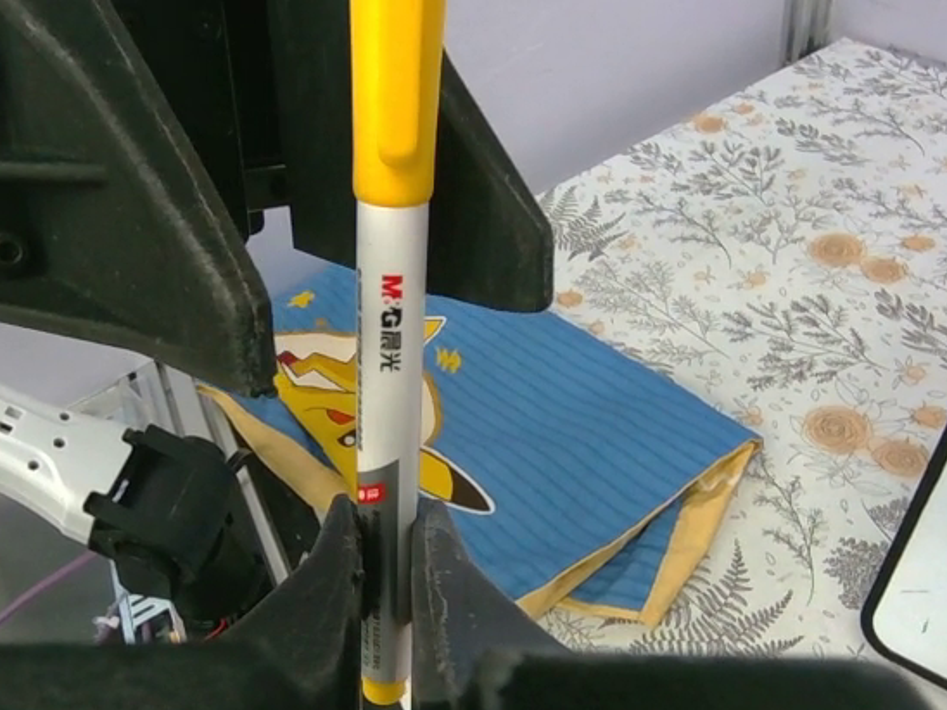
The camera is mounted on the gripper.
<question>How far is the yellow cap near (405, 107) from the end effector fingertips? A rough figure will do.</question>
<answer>0.08 meters</answer>
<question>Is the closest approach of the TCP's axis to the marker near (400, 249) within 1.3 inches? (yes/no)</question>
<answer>no</answer>
